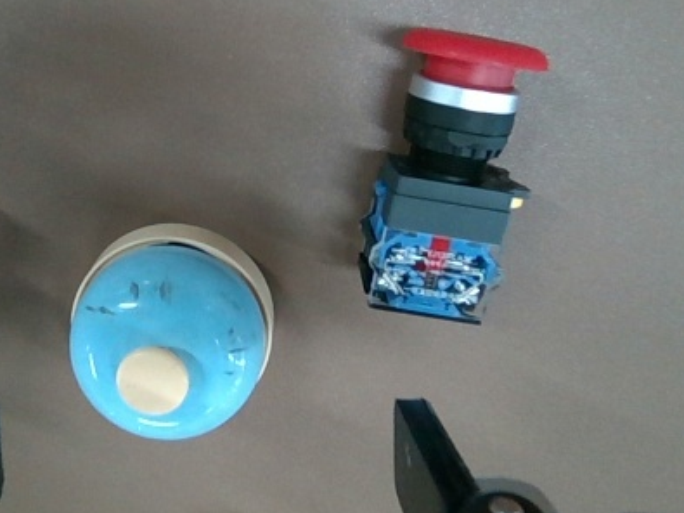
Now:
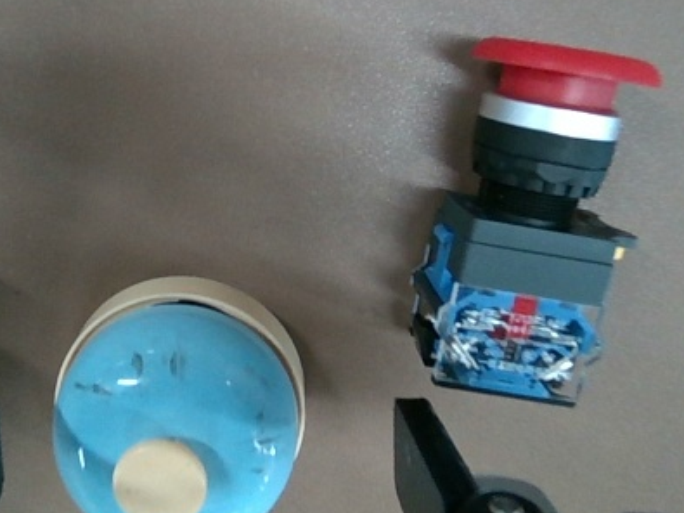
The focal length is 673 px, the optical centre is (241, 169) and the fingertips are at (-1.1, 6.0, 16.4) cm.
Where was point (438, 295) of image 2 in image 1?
[375, 237]
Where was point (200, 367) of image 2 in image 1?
[184, 293]
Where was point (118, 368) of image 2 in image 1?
[120, 294]
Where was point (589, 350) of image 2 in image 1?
[492, 280]
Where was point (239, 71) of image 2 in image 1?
[219, 51]
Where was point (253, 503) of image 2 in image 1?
[228, 399]
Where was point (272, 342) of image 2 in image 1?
[244, 274]
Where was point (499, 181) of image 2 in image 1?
[421, 146]
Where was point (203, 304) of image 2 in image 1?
[188, 245]
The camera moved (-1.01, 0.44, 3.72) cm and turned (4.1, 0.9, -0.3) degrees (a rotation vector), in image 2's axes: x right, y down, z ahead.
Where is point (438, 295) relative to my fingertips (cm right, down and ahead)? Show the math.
In image 1: (375, 237)
Lens distortion: small
Without the rotation = (375, 237) rotated by (-4.1, -0.9, 0.3) degrees = (365, 286)
Parallax in x = 365 - 438 = -73 px
Pixels from centre = 365 - 241 = 124 px
Depth = (focal length * move right - pixels from centre * move ahead) / parallax = (673 * (-1.01) - 124 * 3.72) / (-73) = (-679.73 - 461.28) / (-73) = -1141.01 / (-73) = 15.6 cm
Right of the camera = (x - centre x) * depth / focal length = (438 - 241) * 15.6 / 673 = 4.6 cm
Down from the camera = (y - centre y) * depth / focal length = (295 - 169) * 15.6 / 673 = 2.9 cm
From the fingertips = (right, down, depth) - fingertips = (4.6, 2.9, 15.6) - (-1.1, 6.0, 16.4) = (5.7, -3.1, -0.8) cm
Would the fingertips close on that exact spot? no
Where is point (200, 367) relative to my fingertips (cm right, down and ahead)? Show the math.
In image 1: (184, 293)
Lens distortion: small
Without the rotation = (184, 293) rotated by (-4.1, -0.9, 0.3) degrees = (172, 343)
Parallax in x = 172 - 200 = -28 px
Pixels from centre = 172 - 241 = -69 px
Depth = (focal length * move right - pixels from centre * move ahead) / parallax = (673 * (-1.01) - (-69) * 3.72) / (-28) = (-679.73 - (-256.68)) / (-28) = -423.05 / (-28) = 15.1 cm
Right of the camera = (x - centre x) * depth / focal length = (200 - 241) * 15.1 / 673 = -0.9 cm
Down from the camera = (y - centre y) * depth / focal length = (367 - 169) * 15.1 / 673 = 4.4 cm
From the fingertips = (right, down, depth) - fingertips = (-0.9, 4.4, 15.1) - (-1.1, 6.0, 16.4) = (0.2, -1.6, -1.3) cm
Would the fingertips close on that exact spot? maybe
